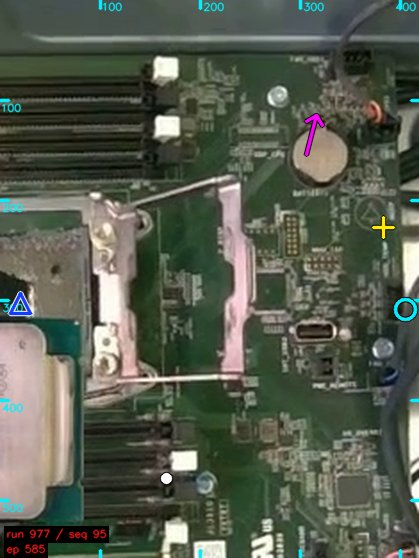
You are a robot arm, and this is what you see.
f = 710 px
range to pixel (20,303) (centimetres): 15.3
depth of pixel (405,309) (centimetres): 25.3
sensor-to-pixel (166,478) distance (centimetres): 24.3
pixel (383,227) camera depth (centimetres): 26.3
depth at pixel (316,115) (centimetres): 26.6
